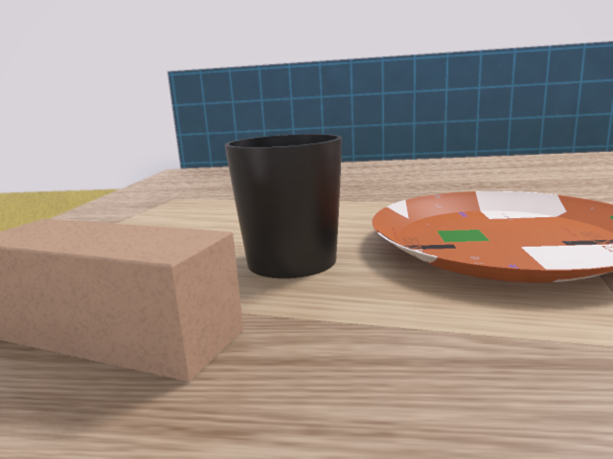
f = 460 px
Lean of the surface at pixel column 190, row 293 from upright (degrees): 0
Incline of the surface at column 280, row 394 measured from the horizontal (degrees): 0
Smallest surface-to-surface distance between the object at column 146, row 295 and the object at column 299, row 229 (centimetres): 6
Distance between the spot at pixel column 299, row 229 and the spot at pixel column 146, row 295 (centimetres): 11
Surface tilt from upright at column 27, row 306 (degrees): 0
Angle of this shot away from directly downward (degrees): 73
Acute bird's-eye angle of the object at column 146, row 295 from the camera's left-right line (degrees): 22
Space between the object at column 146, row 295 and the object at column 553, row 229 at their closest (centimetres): 11
